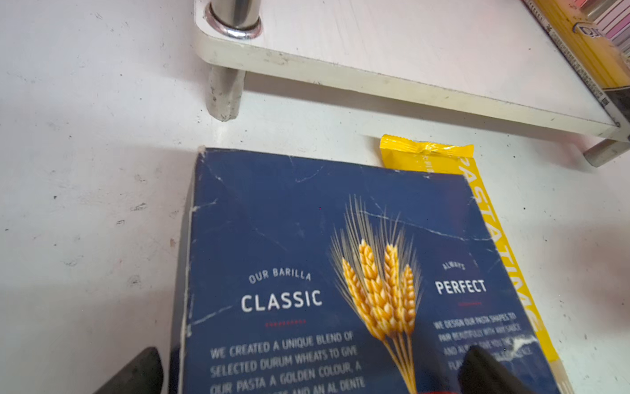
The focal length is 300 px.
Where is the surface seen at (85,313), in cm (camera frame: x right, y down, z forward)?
(-10.4, 4.9, 13.4)

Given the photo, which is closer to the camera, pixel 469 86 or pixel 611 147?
pixel 469 86

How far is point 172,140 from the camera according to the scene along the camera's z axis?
190 mm

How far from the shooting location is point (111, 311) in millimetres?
138

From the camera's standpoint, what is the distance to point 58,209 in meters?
0.149

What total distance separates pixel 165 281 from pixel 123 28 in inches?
7.13

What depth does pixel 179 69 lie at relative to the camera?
0.219 metres

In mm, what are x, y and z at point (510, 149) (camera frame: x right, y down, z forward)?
(213, -49, 332)

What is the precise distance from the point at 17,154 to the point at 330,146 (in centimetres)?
18.8

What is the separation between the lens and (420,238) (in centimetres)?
13.5

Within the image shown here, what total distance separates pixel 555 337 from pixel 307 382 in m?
0.232

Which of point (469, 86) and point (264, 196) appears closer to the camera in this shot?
point (264, 196)

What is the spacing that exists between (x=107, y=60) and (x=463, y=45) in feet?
0.899

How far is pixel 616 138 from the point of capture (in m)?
0.312

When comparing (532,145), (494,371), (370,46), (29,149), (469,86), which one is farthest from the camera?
(532,145)

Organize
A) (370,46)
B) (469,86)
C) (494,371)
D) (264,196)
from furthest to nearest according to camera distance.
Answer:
(469,86) > (370,46) > (264,196) > (494,371)

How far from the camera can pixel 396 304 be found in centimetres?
11.3

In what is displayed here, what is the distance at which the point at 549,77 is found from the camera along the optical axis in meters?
0.294

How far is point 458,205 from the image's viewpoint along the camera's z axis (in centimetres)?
15.1

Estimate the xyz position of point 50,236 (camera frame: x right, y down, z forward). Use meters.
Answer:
(-0.128, 0.018, 0.143)

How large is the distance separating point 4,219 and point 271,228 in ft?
0.440

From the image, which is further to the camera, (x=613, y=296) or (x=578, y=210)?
(x=578, y=210)

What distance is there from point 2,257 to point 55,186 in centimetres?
3.8
